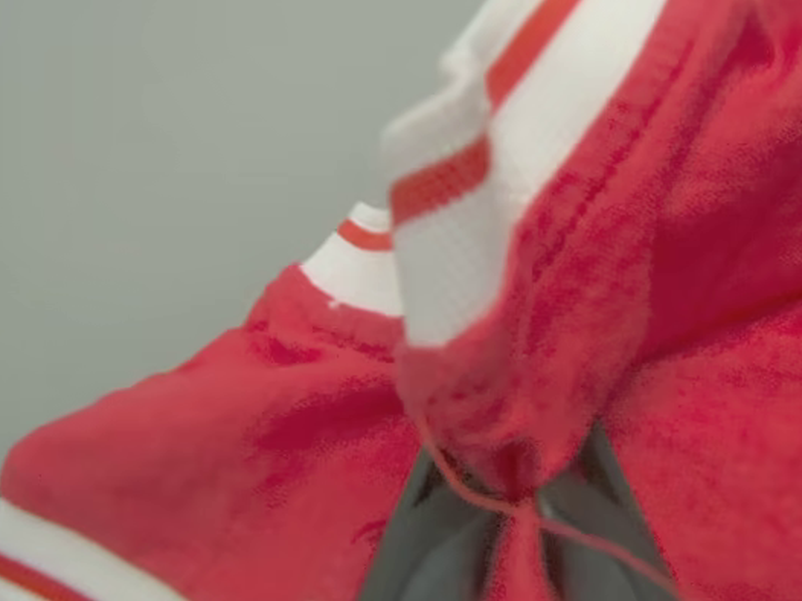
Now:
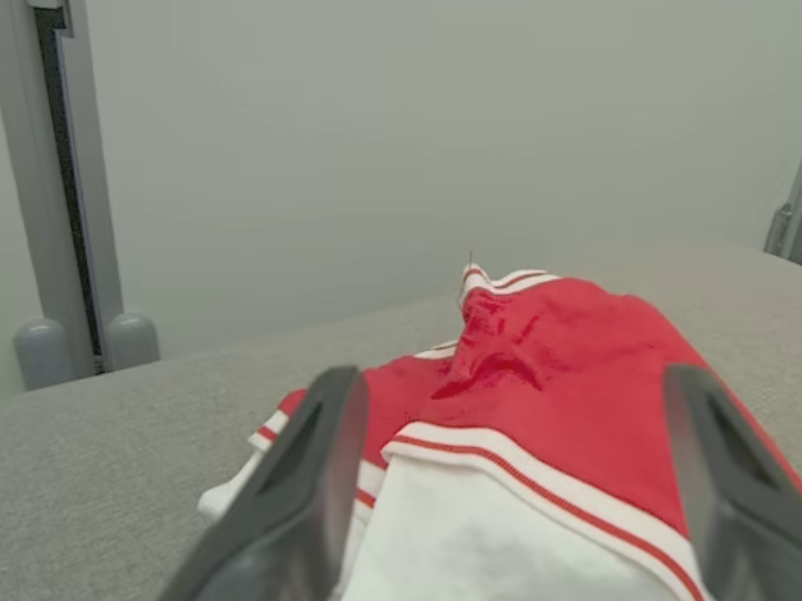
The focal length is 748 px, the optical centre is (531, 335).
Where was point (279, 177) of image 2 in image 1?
[152, 331]
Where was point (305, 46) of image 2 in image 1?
[129, 186]
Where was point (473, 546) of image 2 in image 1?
out of view
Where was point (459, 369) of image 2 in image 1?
moved
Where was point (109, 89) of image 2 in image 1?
out of view
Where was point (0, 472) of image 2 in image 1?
out of view
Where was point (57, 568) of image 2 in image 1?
out of view
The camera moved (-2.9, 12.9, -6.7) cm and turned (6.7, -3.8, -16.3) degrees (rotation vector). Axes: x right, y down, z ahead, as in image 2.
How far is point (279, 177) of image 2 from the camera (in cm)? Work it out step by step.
In image 1: (152, 331)
Lens distortion: small
Without the rotation = (152, 331) rotated by (-6.7, 3.8, 16.3) degrees = (216, 320)
Disparity in y = 320 - 177 = 143 px
Pixels from centre = 320 - 335 = -15 px
Depth = (focal length * move down - pixels from centre * move ahead) / disparity = (748 * 12.9 - (-15) * (-6.7)) / 143 = (9649.2 - 100.5) / 143 = 9548.7 / 143 = 66.8 cm
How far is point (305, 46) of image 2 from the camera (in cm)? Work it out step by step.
In image 1: (129, 186)
Lens distortion: small
Without the rotation = (129, 186) rotated by (-6.7, 3.8, 16.3) degrees = (241, 184)
Disparity in y = 184 - 46 = 138 px
Pixels from centre = 184 - 335 = -151 px
Depth = (focal length * move down - pixels from centre * move ahead) / disparity = (748 * 12.9 - (-151) * (-6.7)) / 138 = (9649.2 - 1011.7) / 138 = 8637.5 / 138 = 62.6 cm
